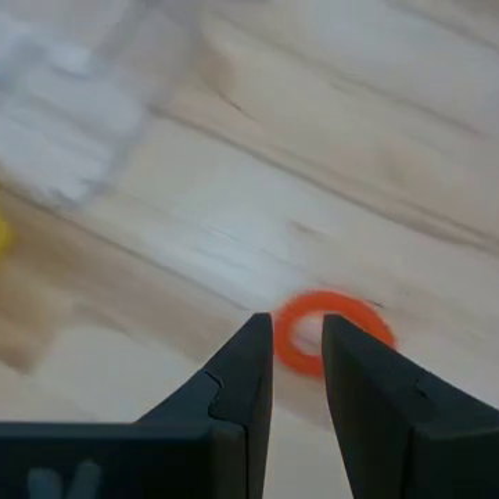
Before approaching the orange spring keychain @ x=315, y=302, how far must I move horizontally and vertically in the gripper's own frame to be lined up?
Right: 2.0 cm and down: 4.7 cm.

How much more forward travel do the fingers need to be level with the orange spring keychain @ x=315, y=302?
10.7 cm.

